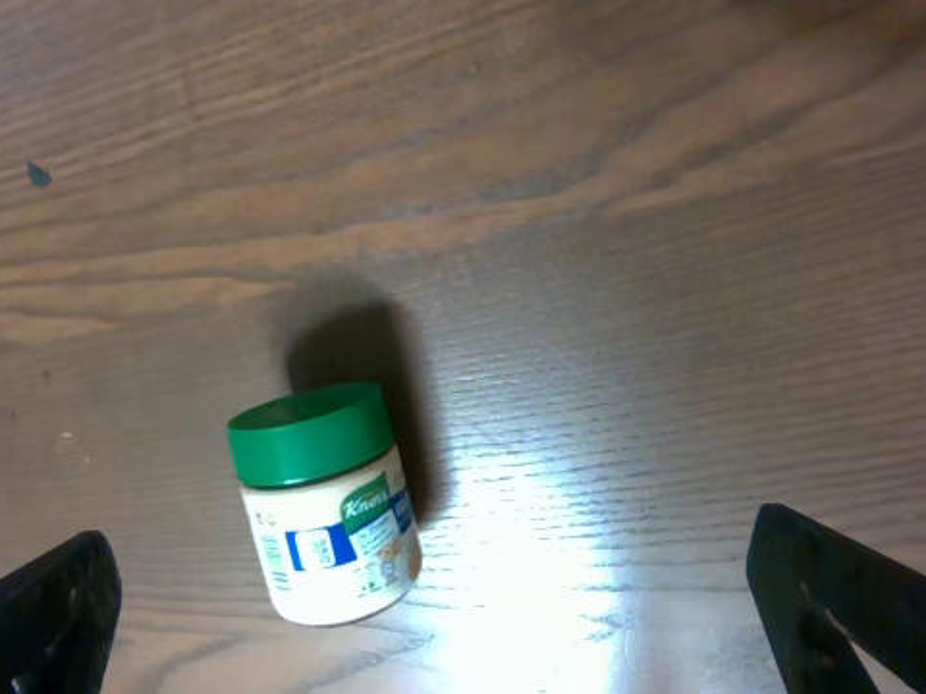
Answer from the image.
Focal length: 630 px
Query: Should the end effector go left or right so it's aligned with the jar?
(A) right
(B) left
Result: B
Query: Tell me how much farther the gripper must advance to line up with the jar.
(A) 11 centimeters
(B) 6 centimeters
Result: A
